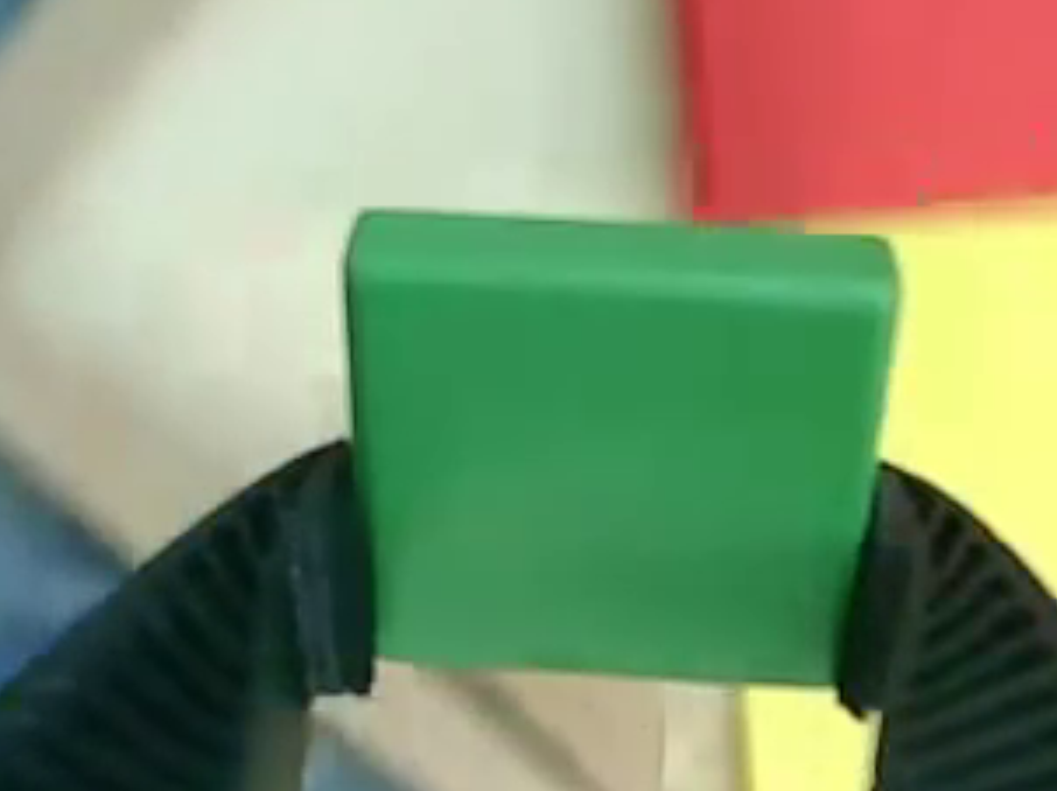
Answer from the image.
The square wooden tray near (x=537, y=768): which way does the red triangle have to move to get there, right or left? Left.
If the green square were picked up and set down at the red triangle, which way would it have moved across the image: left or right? Right.
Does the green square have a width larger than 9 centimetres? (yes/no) No.
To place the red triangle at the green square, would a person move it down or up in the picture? Down.
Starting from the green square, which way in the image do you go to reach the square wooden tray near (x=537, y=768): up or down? Down.
